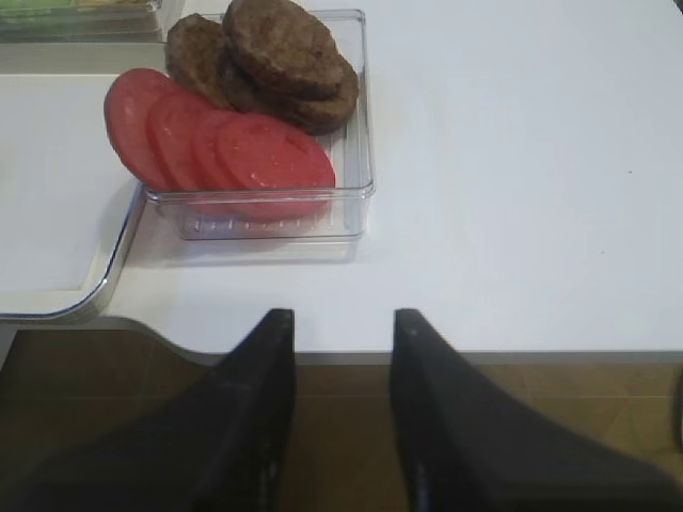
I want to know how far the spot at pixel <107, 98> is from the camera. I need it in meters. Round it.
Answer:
Approximately 0.29 m.
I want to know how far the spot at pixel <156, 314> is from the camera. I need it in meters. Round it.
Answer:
Approximately 0.30 m.
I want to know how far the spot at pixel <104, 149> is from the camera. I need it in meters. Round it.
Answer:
Approximately 0.38 m.
